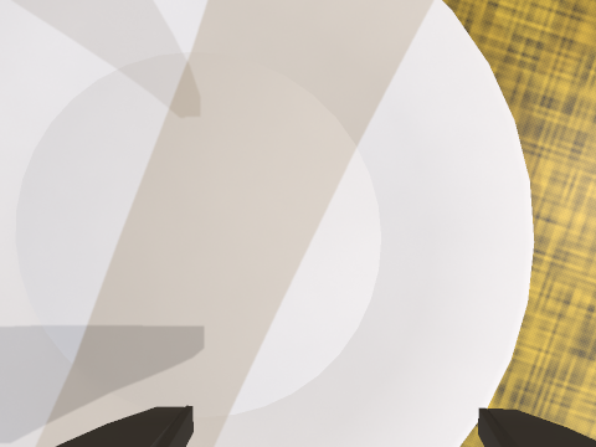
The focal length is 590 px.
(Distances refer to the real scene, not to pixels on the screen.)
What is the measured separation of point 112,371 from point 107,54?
128 millimetres

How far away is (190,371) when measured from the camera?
246 mm

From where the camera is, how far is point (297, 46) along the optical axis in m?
0.227

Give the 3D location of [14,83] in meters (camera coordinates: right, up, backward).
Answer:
(-0.109, 0.054, -0.234)

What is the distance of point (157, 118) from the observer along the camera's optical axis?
237 mm

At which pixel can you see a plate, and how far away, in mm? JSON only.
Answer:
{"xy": [220, 221], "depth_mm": 239}

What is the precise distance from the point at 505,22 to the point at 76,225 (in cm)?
18.8

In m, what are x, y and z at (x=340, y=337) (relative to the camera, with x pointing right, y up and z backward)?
(0.017, -0.046, -0.240)

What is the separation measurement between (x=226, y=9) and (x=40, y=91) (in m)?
0.080

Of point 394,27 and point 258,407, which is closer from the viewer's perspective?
point 394,27

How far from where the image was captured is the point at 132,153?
239 millimetres

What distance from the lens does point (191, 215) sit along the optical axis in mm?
240

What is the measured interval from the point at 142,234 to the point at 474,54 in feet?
0.475

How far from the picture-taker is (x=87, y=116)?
0.784ft

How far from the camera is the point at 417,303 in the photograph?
0.758 feet

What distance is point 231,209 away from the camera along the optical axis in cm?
23.8

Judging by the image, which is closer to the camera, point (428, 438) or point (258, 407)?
point (428, 438)
